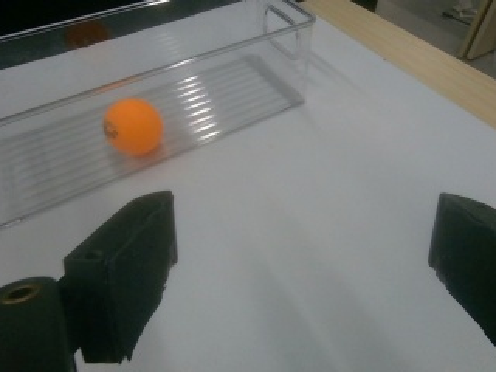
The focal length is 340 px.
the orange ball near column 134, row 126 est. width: 1.5 in
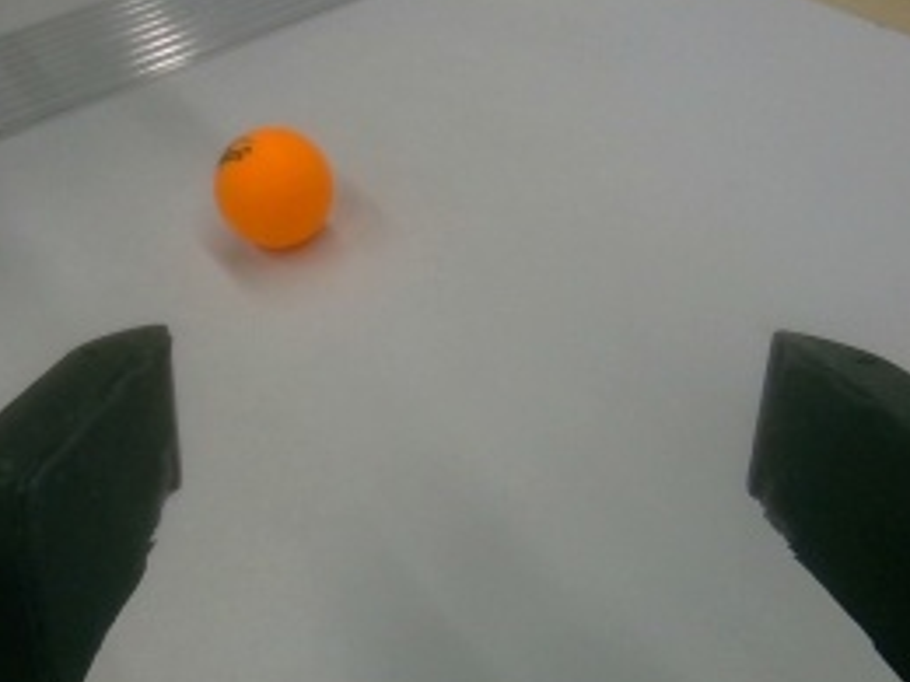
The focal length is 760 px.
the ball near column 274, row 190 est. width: 1.5 in
